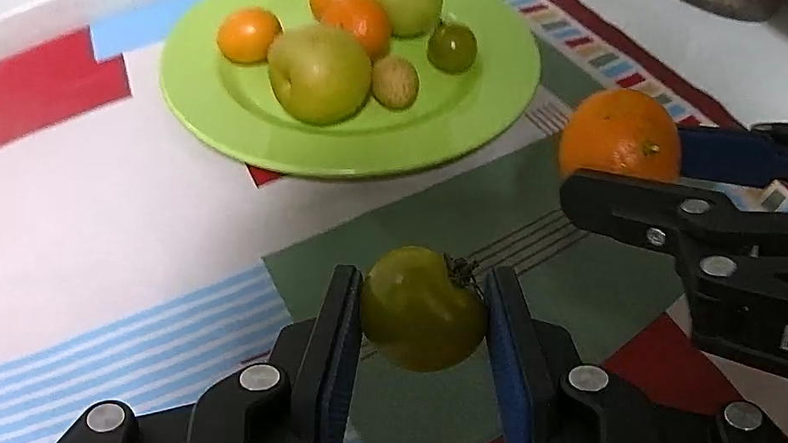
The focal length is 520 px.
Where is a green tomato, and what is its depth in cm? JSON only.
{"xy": [423, 309], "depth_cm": 10.6}
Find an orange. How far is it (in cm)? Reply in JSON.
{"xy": [619, 135], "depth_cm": 14.9}
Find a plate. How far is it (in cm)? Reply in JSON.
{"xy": [488, 124], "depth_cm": 25.3}
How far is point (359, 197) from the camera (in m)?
0.235
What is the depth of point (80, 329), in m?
0.169
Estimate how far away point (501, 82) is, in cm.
28.3
